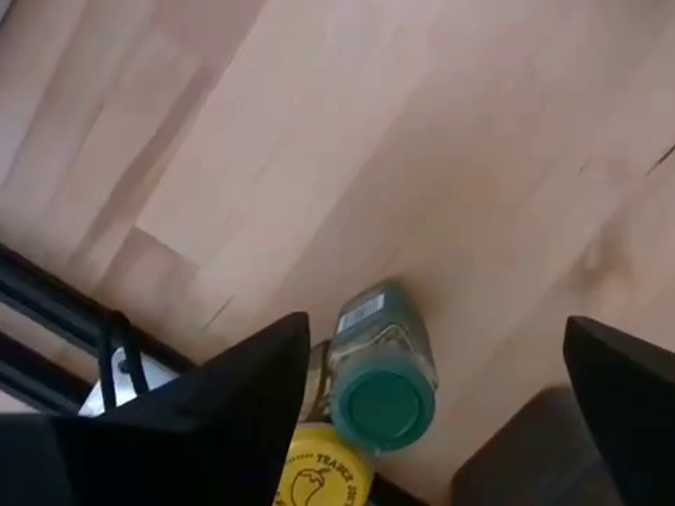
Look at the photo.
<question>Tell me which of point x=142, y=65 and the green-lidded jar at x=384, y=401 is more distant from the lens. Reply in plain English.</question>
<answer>Of the pair point x=142, y=65 and the green-lidded jar at x=384, y=401, the one farther out is point x=142, y=65.</answer>
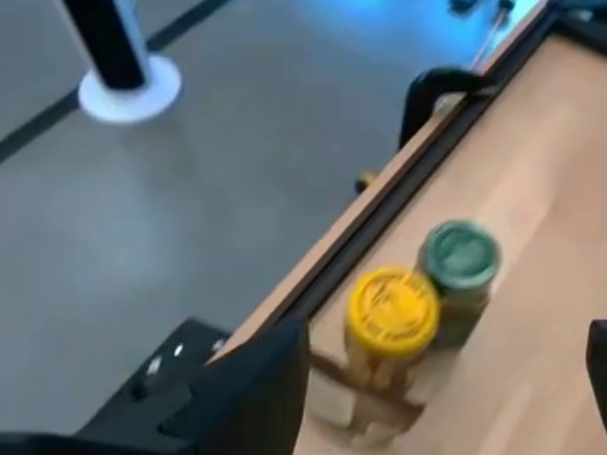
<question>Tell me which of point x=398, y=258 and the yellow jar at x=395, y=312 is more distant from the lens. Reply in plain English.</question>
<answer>Of the pair point x=398, y=258 and the yellow jar at x=395, y=312, the one farther out is point x=398, y=258.</answer>
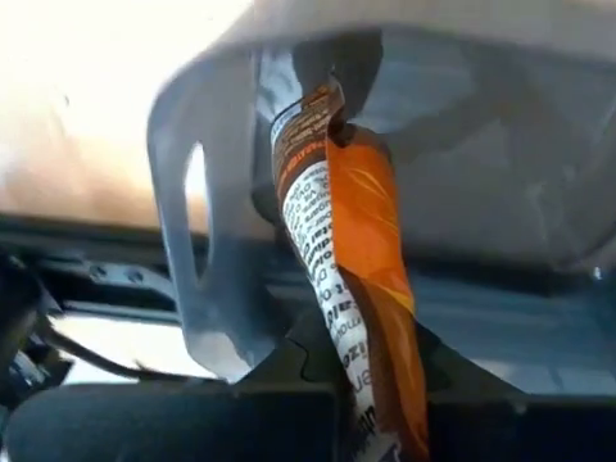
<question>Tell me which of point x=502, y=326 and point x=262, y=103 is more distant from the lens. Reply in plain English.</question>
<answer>Of the pair point x=502, y=326 and point x=262, y=103, the one farther out is point x=502, y=326.</answer>
